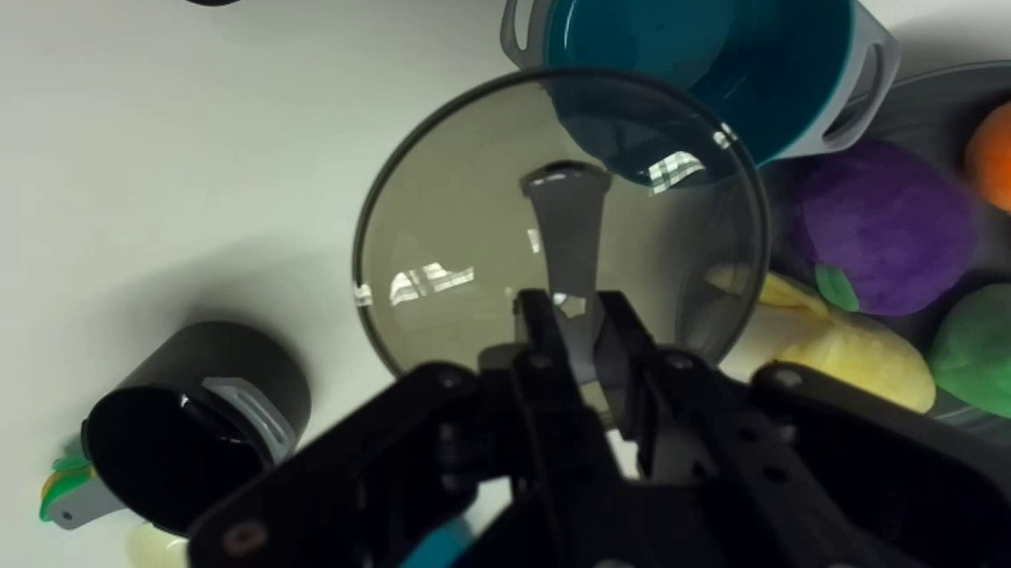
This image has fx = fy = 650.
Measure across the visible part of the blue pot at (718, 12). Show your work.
Actual size ≈ 14.5 cm
Edge pixels: (503, 47), (898, 47)
Apparent size = 898 - 503 = 395 px
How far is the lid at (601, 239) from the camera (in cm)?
18.1
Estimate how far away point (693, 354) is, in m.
0.130
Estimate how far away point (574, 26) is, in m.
0.323
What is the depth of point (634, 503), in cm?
8.3
